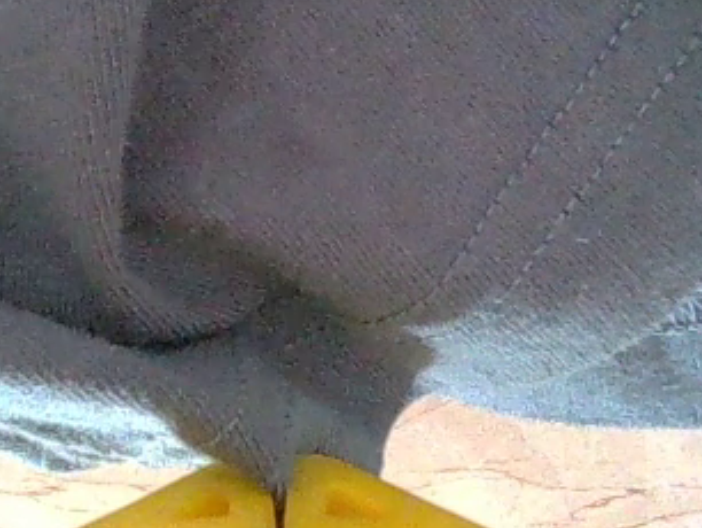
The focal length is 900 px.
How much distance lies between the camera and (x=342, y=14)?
0.282ft

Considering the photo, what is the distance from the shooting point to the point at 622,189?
0.085m

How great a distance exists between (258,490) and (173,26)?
0.147 ft

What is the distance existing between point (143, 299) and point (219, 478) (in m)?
0.019

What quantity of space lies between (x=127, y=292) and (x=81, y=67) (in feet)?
0.076

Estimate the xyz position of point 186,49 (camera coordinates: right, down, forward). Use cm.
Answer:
(-1.6, -2.1, 8.7)

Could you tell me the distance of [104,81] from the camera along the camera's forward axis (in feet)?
0.260

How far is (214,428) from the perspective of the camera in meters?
0.086

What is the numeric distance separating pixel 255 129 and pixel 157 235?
1.5 cm

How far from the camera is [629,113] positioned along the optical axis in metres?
0.084

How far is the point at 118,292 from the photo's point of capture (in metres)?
0.089

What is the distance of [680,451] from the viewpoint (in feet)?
0.492

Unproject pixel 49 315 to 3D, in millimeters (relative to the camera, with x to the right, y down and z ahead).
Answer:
(-31, 5, 91)

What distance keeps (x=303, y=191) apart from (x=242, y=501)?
0.030m

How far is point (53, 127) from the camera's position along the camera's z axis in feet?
0.265

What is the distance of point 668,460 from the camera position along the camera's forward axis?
0.150m

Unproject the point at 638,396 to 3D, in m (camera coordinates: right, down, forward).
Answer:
(0.032, 0.014, 0.105)

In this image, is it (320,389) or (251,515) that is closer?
(251,515)
